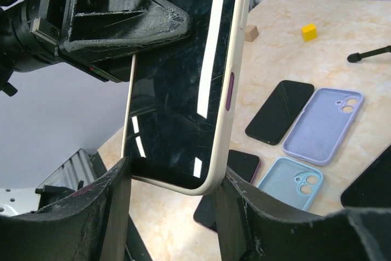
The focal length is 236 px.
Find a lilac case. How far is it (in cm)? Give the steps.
Location: (325, 125)
Edges: (301, 111), (345, 135)
Size in pixels = √((345 - 301)² + (135 - 111)²) = 50 px
Real size ≈ 8.4 cm
Depth = focal length · real size / size in pixels = 236 · 8.4 / 50 = 39.6 cm
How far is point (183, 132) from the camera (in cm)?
12.5
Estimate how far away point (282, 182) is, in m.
0.368
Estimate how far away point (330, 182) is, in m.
0.338
